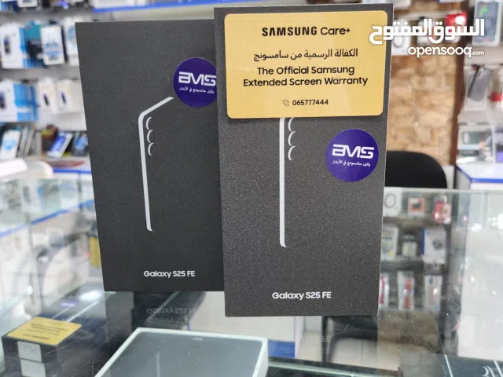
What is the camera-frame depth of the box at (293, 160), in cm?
19.7
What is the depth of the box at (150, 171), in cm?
22.4
